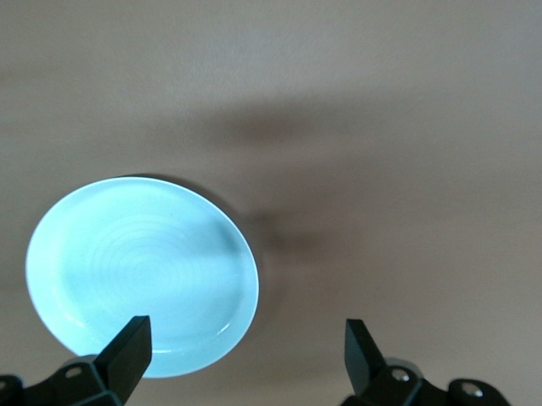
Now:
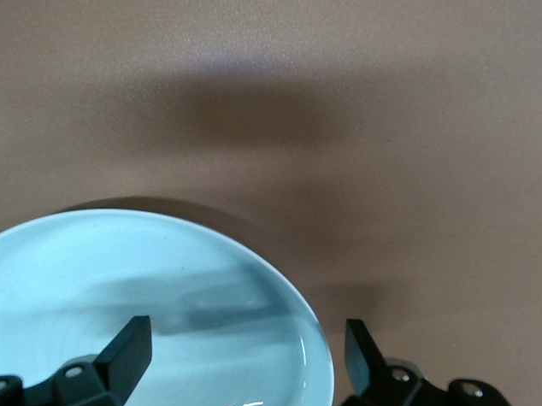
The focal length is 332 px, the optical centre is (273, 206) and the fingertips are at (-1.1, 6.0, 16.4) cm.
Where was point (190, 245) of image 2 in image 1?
[178, 202]
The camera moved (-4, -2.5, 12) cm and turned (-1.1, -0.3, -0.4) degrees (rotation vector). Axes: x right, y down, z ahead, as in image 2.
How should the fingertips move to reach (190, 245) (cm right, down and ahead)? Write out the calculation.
Match in image 1: (178, 202)
Lens distortion: small
With the camera's turn undone = (178, 202) rotated by (1.1, 0.3, 0.4) degrees = (180, 195)
Parallax in y = 195 - 245 = -50 px
Pixels from centre = 195 - 206 = -11 px
Depth = (focal length · move down - pixels from centre · move ahead) / parallax = (332 · (-2.5) - (-11) · 12) / (-50) = (-830 - (-132)) / (-50) = -698 / (-50) = 14.0 cm
Right of the camera = (x - centre x) · depth / focal length = (190 - 273) · 14.0 / 332 = -3.5 cm
Down from the camera = (y - centre y) · depth / focal length = (245 - 206) · 14.0 / 332 = 1.6 cm
From the fingertips = (right, down, depth) - fingertips = (-3.5, 1.6, 14.0) - (-1.1, 6.0, 16.4) = (-2.4, -4.4, -2.4) cm
Would closing now pinch that exact spot? no
